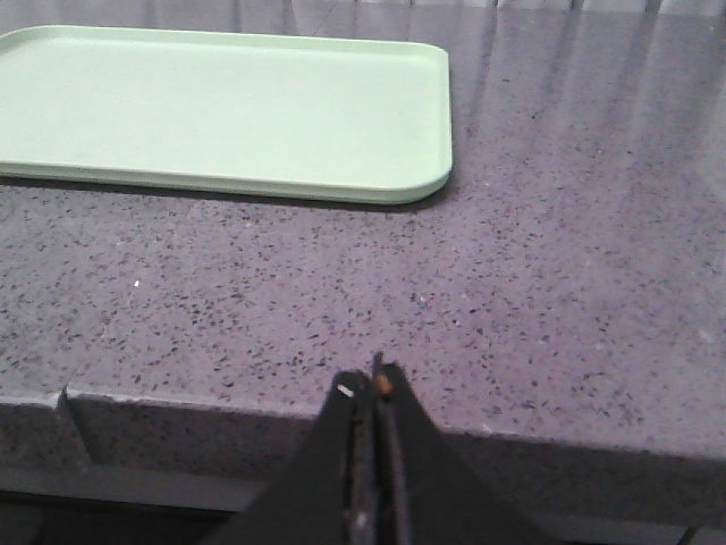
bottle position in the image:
No bottle in this image.
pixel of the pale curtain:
Not in frame.
